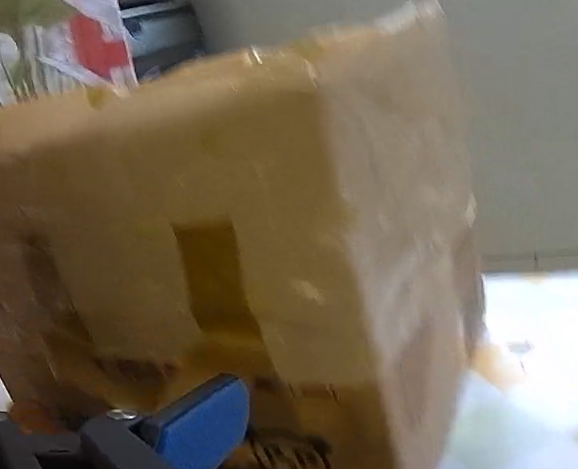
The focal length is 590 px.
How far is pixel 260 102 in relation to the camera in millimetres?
197

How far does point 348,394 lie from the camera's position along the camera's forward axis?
0.23m

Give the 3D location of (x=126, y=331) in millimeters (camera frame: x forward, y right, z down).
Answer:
(274, -78, 45)

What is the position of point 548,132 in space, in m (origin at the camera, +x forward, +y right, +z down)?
(1.355, 0.629, -0.256)

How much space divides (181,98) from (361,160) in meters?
0.07

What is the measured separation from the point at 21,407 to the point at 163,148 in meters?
0.26

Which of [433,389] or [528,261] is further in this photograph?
[528,261]

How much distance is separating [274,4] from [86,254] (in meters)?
1.36

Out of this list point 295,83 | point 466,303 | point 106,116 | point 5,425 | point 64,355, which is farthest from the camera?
point 466,303

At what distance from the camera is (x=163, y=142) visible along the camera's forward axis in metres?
0.22

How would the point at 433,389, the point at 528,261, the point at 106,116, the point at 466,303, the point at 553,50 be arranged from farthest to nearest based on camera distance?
the point at 528,261, the point at 553,50, the point at 466,303, the point at 433,389, the point at 106,116

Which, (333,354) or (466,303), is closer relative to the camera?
(333,354)

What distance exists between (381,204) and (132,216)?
0.334ft

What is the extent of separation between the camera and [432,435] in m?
0.28

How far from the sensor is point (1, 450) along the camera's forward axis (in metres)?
0.08

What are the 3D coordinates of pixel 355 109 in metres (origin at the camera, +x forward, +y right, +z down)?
(0.204, 0.022, -0.044)

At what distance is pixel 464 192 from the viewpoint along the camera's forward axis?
0.35 metres

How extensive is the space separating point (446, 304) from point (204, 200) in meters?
0.15

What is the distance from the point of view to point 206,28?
5.214 ft

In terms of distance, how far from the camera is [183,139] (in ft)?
0.70

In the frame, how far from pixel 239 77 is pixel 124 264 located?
102 millimetres

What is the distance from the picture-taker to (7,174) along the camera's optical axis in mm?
270

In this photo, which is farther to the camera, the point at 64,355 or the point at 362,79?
the point at 64,355
